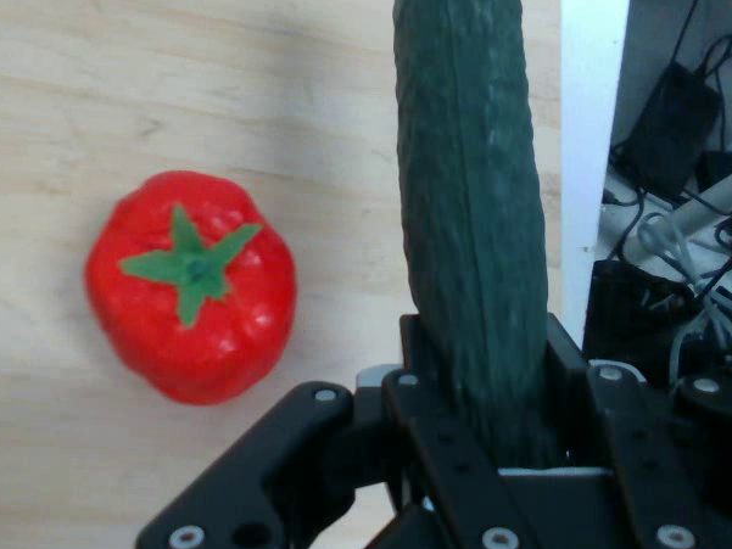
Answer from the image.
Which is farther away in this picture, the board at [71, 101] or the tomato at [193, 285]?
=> board
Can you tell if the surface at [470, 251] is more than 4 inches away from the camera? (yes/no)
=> yes
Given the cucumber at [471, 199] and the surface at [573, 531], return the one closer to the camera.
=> surface at [573, 531]
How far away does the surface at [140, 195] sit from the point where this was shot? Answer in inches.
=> 9.8
